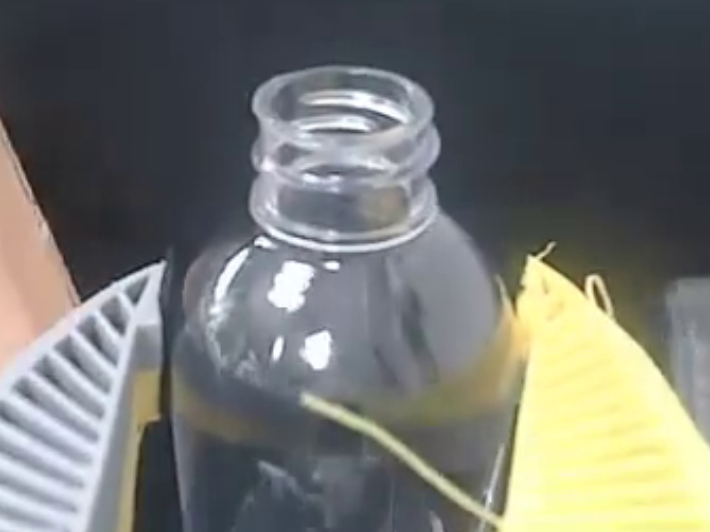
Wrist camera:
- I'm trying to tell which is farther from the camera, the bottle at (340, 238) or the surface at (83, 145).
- It would be the surface at (83, 145).
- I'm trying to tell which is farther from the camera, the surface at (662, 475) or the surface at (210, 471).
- It would be the surface at (210, 471).
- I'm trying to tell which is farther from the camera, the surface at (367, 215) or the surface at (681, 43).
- It would be the surface at (681, 43).
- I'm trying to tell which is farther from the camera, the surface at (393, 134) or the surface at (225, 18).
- It would be the surface at (225, 18).
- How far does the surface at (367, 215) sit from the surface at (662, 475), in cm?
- Roughly 4 centimeters.
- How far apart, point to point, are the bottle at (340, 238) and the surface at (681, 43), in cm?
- Straight line: 39 centimeters.
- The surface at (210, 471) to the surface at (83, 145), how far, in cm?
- That's roughly 30 centimeters.
